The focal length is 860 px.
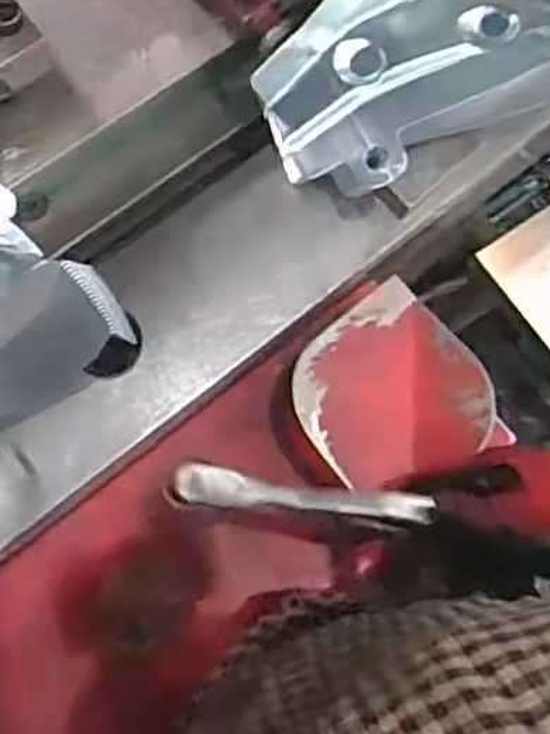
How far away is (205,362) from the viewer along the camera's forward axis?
1.962ft

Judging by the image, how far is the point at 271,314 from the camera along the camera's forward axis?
61.1 centimetres

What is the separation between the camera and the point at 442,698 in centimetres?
28.5

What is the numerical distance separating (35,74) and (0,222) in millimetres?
107

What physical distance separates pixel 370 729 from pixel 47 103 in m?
0.443

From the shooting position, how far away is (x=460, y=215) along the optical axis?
870 millimetres

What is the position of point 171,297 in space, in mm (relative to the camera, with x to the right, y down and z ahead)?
(-74, -49, 612)

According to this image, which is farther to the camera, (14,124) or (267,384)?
(267,384)

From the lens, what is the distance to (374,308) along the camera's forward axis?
0.598 metres

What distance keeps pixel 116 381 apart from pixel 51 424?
5.1 centimetres

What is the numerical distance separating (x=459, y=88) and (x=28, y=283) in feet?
1.018

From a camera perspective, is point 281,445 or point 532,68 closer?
point 532,68

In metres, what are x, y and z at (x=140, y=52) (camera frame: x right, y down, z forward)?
(-0.096, -0.224, 0.587)

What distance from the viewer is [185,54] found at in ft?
1.939

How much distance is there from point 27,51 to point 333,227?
0.251 m

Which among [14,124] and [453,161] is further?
[453,161]

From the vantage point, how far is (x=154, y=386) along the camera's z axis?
0.593 meters

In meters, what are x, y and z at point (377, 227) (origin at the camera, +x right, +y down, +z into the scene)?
(0.073, -0.101, 0.628)

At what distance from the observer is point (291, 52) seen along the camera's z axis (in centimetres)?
57.0

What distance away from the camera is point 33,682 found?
1.956 feet

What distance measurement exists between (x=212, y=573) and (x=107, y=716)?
10.8 centimetres
